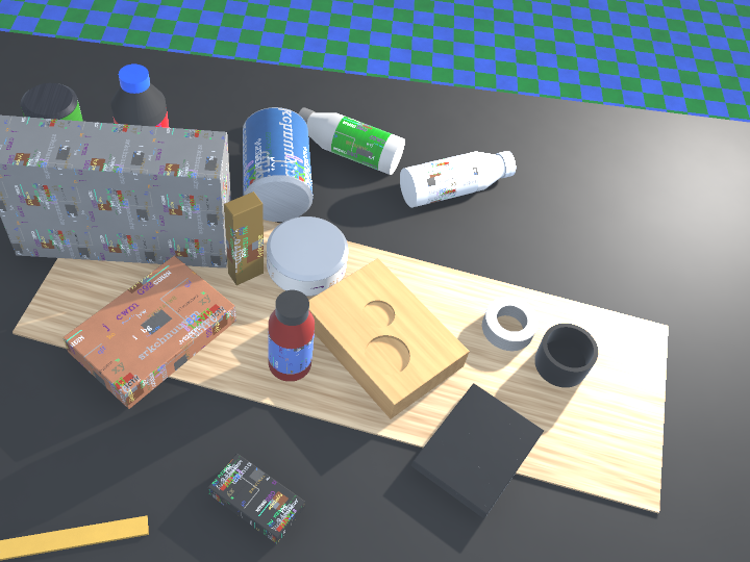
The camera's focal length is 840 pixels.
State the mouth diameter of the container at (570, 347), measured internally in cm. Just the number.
4.7

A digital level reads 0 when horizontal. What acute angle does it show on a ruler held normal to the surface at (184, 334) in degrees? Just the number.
90

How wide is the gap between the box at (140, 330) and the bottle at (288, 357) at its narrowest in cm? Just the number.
5.1

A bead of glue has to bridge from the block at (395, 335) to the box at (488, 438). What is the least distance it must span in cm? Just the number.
2.3

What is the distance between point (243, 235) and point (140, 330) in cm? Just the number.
13.3

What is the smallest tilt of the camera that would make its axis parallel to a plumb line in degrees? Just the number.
36

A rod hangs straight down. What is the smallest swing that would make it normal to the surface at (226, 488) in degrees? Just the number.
0

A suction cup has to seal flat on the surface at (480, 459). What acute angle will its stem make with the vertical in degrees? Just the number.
0

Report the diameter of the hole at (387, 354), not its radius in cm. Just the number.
4.4

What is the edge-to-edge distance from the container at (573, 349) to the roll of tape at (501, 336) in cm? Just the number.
1.0

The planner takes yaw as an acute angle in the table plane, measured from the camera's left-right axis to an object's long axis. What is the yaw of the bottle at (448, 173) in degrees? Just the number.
22

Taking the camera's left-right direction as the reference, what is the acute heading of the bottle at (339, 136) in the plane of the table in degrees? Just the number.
23

